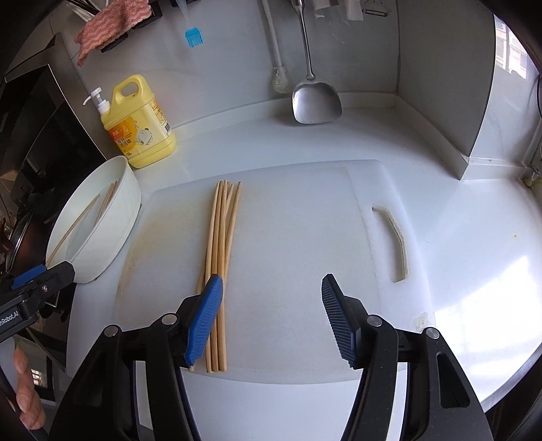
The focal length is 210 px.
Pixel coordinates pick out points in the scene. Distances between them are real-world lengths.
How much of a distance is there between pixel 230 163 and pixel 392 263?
11.43 inches

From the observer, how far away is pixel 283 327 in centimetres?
17.6

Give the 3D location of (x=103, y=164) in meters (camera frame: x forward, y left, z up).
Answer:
(0.351, 0.397, 0.157)

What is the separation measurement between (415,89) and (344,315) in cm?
47.6

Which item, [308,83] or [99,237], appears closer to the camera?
[99,237]

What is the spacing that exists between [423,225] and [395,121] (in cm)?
27.4

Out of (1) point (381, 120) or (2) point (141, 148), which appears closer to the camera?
(1) point (381, 120)

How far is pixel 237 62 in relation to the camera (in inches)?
12.70

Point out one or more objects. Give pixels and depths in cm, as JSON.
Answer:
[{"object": "cutting board", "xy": [297, 237], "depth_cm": 22.5}]

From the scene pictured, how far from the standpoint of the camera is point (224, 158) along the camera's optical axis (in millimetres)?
356

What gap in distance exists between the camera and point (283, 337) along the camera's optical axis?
0.561ft

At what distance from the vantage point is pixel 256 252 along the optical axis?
224 mm

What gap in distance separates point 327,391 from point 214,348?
0.354 feet

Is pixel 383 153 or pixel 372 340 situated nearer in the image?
pixel 372 340

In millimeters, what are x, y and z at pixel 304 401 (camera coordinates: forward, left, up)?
(136, -27, -148)

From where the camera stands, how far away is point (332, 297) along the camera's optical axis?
0.091 m

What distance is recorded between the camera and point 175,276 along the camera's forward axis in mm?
227

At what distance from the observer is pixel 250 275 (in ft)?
0.693
